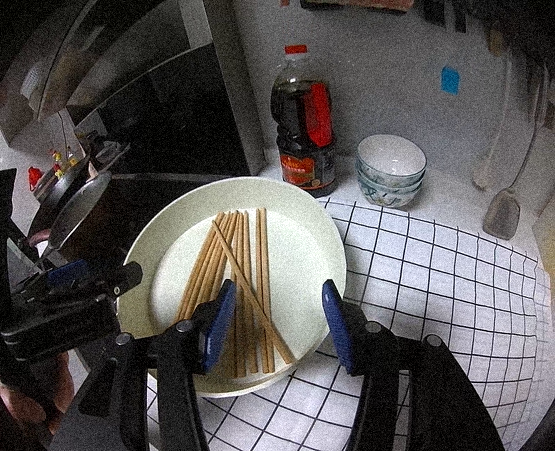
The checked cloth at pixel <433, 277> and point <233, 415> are 32.4cm apart.
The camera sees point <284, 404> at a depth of 18.7cm.
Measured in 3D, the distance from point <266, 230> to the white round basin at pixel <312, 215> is 7.8cm.
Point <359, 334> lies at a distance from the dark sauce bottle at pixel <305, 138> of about 29.7cm.
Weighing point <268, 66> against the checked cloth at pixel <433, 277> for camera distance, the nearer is the checked cloth at pixel <433, 277>.
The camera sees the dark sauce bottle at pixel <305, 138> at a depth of 30.2cm.
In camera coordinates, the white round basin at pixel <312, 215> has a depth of 27.3cm.
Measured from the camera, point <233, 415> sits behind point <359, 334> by 10.8cm.
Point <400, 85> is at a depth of 24.2cm.
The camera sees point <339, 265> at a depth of 20.8cm.
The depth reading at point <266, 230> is 31.7cm.
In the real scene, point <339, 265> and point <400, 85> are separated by 31.3cm, point to point.
